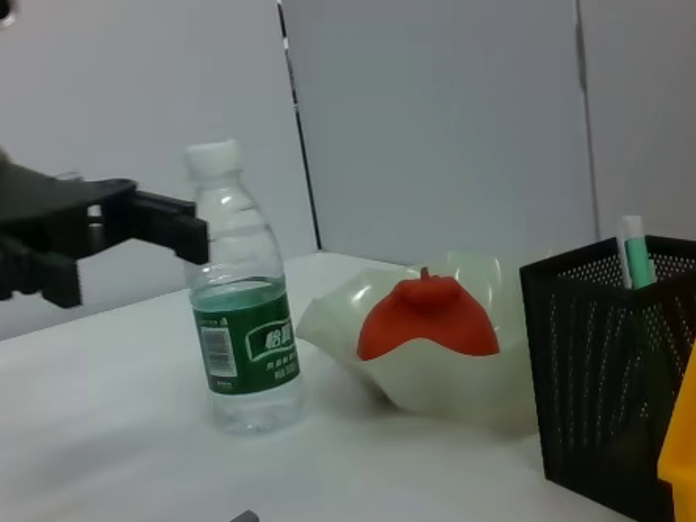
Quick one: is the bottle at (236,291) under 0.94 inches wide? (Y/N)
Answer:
N.
